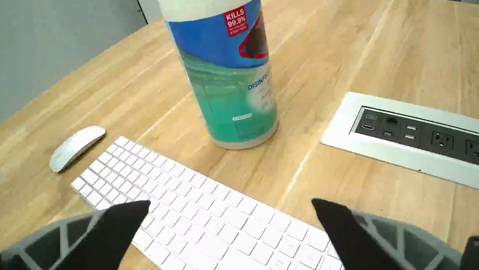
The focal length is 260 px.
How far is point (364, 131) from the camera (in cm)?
33.8
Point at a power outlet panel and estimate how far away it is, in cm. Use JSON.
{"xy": [423, 143], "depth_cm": 30.1}
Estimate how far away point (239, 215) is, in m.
0.284
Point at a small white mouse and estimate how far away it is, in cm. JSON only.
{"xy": [76, 148], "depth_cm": 43.7}
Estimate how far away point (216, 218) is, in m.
0.288
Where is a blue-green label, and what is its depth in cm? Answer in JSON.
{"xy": [221, 74], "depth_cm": 28.4}
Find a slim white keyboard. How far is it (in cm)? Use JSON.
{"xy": [224, 233], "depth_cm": 27.3}
